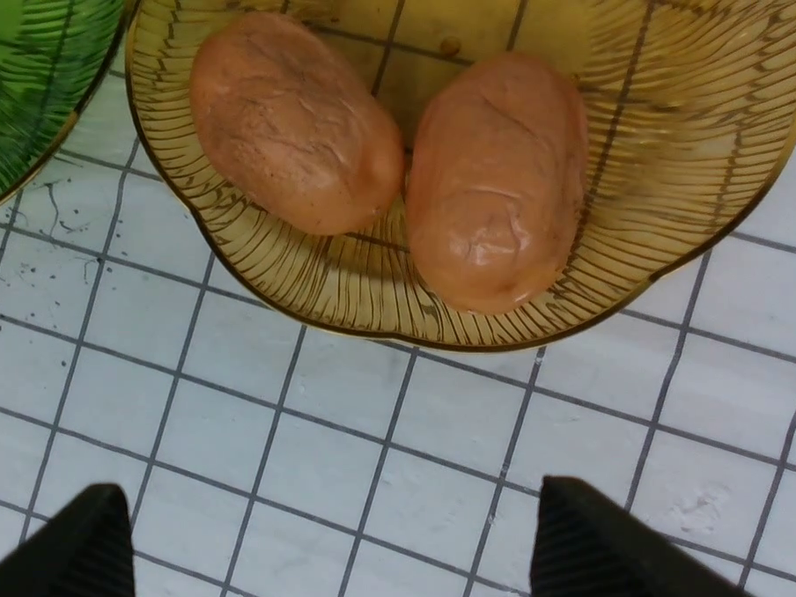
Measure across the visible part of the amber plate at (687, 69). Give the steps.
True size: about 22.3 cm
Opposite edges: (162, 175), (777, 175)
Apparent size = 777 - 162 = 615 px
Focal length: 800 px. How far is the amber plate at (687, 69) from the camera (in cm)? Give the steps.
Depth = focal length * true size / apparent size = 800 * 22.3 / 615 = 29.0 cm
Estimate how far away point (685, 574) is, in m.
0.086
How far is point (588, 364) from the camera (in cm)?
32.1
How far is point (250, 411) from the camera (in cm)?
34.7
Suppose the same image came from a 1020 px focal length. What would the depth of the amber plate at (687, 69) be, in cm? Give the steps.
Depth = focal length * true size / apparent size = 1020 * 22.3 / 615 = 37.0 cm
